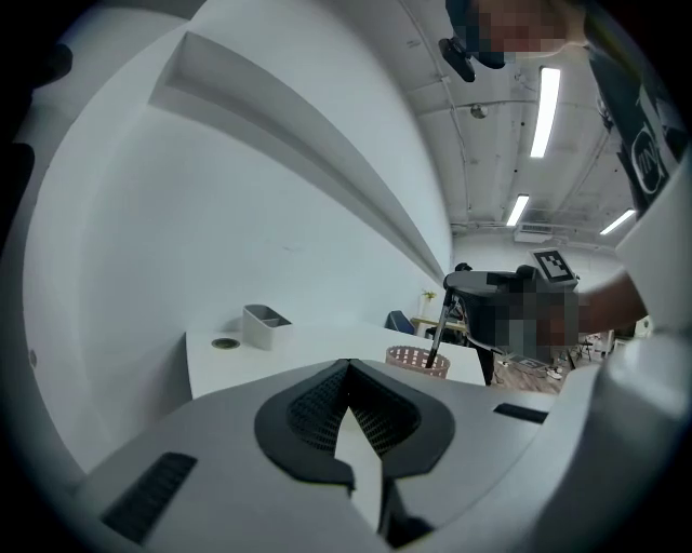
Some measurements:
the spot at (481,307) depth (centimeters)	20.4
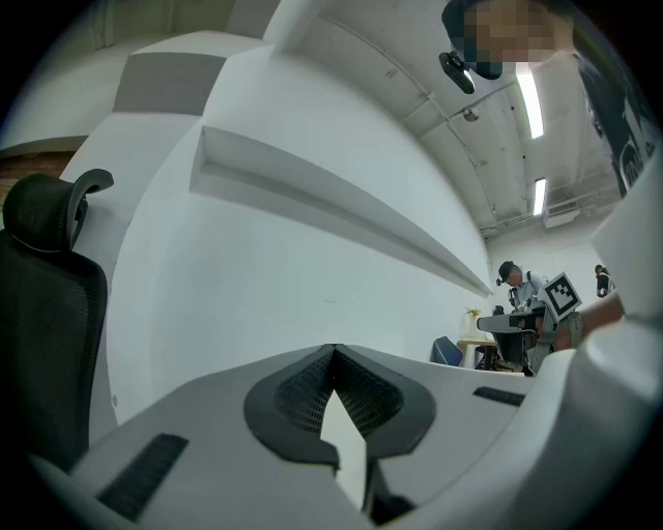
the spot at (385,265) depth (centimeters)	86.8
